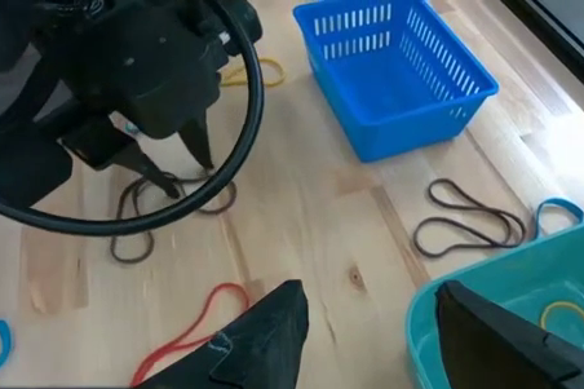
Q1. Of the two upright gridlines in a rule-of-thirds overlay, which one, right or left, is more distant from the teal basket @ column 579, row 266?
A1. left

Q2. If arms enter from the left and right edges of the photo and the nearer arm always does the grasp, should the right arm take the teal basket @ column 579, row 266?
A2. yes

